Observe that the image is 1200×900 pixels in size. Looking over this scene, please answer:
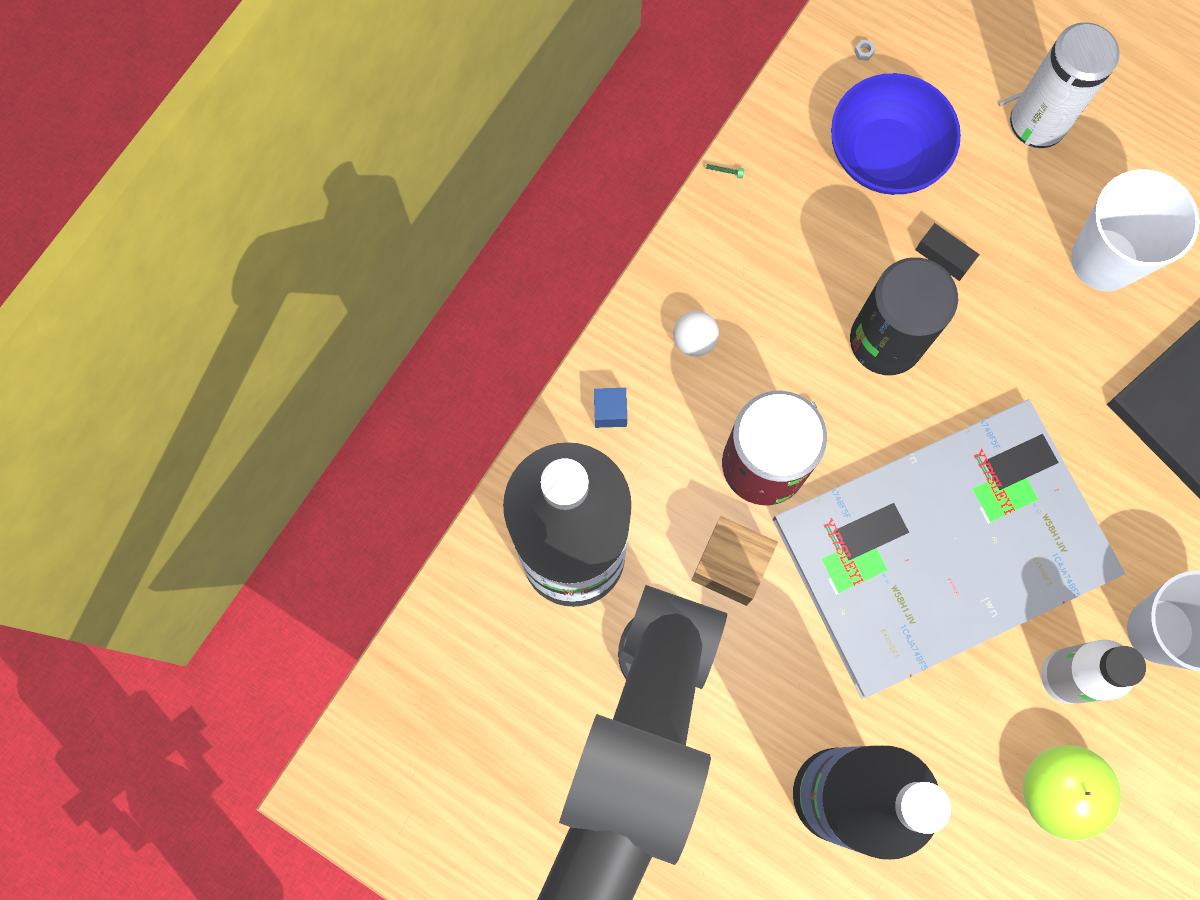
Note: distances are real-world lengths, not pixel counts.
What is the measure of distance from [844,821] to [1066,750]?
25.6 cm

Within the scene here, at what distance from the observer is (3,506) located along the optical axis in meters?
1.11

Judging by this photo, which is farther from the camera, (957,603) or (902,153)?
(902,153)

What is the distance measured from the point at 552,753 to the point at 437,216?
0.79m

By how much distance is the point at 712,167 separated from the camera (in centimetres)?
121.9

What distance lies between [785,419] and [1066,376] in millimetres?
294

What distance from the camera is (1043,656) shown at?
1.13 m

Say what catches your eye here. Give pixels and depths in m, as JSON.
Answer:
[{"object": "block", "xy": [947, 251], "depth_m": 1.185}, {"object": "nut", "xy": [864, 45], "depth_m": 1.250}]

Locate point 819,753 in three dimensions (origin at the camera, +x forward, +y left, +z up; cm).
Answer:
(108.7, -17.8, -24.6)

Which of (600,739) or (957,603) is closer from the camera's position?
(600,739)

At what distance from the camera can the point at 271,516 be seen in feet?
5.72

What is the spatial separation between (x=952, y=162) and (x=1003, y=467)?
274mm

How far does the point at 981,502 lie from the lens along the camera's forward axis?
1137mm

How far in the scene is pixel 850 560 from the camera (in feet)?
3.69

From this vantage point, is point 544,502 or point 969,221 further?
point 969,221

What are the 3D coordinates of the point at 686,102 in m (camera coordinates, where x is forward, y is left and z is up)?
(1.960, -0.126, 0.507)

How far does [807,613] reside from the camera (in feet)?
3.73

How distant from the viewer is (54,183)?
1.93m
